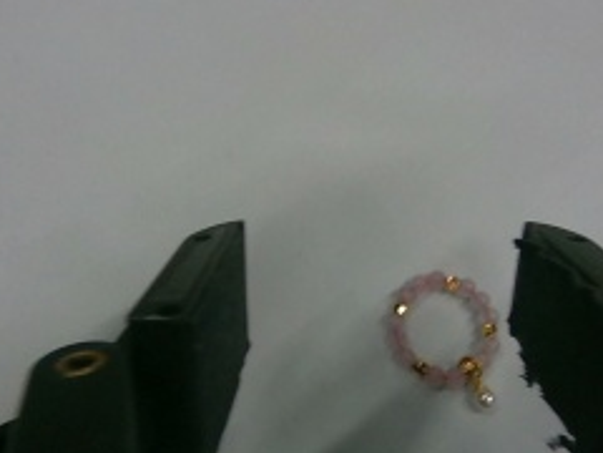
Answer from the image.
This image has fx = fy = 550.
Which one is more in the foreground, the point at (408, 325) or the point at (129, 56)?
The point at (408, 325)
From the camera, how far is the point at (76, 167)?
Roughly 153 millimeters
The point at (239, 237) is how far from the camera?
Roughly 101 millimeters
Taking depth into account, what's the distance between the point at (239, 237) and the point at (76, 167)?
Roughly 75 millimeters
